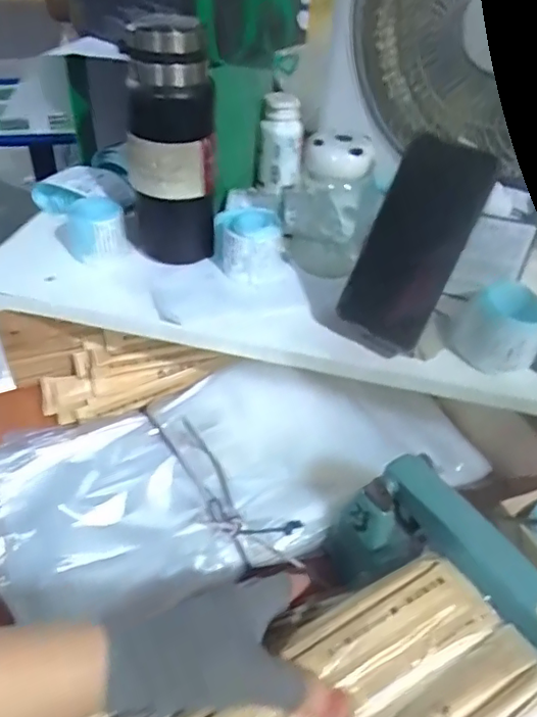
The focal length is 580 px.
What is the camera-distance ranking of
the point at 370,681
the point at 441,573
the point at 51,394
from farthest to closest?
the point at 51,394, the point at 441,573, the point at 370,681

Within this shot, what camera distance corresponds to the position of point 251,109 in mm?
655

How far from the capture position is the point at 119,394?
1.942 ft

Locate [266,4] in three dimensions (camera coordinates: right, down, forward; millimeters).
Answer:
(-2, -348, 566)

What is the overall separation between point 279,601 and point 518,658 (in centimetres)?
14.4

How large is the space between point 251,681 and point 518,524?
0.234 meters

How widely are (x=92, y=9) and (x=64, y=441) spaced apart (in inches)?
17.81

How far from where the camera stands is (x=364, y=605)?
357mm

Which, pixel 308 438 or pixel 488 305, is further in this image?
pixel 308 438

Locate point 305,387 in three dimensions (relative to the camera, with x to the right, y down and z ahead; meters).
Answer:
(0.037, 0.029, 0.567)

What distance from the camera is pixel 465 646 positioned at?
1.111 ft

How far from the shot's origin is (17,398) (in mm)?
597

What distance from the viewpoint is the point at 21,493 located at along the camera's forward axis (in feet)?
1.589

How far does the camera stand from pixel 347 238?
60.7 cm

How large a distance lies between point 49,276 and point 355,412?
0.325 metres

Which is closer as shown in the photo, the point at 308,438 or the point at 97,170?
the point at 308,438

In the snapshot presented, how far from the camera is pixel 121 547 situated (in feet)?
1.471

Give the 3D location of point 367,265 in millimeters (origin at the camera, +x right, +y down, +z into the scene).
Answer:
(83, -79, 485)

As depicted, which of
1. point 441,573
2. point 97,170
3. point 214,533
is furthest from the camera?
point 97,170

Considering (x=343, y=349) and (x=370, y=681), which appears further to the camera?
(x=343, y=349)

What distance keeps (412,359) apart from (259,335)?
0.134 m

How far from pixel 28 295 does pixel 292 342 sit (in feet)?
0.843

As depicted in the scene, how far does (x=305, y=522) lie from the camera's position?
45.5 centimetres
